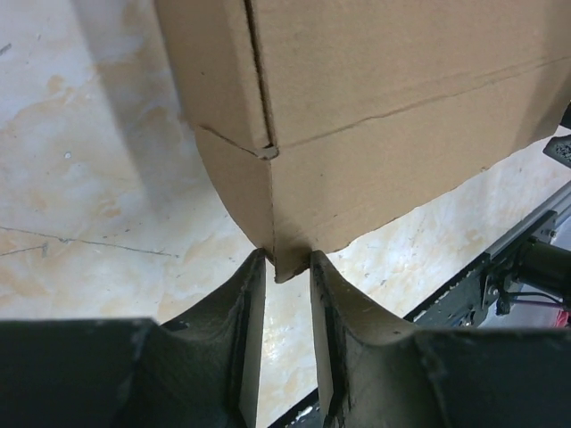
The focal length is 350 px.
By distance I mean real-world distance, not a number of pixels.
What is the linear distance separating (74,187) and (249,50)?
0.314ft

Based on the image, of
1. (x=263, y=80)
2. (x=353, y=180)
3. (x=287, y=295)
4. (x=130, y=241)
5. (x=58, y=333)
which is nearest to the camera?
(x=58, y=333)

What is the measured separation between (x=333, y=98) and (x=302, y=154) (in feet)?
0.068

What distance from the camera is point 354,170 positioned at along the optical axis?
13.3 cm

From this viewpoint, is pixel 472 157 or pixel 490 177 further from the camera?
pixel 490 177

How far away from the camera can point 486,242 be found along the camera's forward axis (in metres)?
0.417

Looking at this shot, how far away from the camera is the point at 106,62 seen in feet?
0.437

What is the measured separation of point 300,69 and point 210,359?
3.33 inches

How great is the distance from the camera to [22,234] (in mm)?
135

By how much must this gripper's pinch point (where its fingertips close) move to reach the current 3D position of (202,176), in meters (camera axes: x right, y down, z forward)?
(-0.044, -0.038, 0.023)

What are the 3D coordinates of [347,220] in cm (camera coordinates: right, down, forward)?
(2.4, 0.3, 14.7)

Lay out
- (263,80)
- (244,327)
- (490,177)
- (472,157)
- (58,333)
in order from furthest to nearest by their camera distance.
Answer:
(490,177)
(472,157)
(263,80)
(244,327)
(58,333)

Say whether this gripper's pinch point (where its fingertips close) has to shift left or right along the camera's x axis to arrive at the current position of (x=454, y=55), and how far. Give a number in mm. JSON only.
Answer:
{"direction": "right", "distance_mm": 64}

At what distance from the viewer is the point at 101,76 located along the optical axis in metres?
0.134

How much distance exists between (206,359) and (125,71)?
0.429 feet

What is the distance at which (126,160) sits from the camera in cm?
14.9

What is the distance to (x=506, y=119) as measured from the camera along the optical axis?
186 millimetres

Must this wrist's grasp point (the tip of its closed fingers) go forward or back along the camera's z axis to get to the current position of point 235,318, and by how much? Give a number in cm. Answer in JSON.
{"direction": "back", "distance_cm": 6.9}

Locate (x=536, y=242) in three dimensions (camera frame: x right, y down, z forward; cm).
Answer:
(33.1, 3.8, 46.3)

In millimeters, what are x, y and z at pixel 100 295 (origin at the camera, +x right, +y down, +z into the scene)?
(-89, 38, 161)

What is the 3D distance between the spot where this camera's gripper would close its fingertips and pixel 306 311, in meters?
0.119

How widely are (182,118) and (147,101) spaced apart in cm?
1.6

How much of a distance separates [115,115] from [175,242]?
0.066 meters

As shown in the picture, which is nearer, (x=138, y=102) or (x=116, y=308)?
(x=138, y=102)

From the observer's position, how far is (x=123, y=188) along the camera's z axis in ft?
0.500

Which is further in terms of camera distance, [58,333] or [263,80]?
[263,80]

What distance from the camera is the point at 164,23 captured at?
0.131 metres
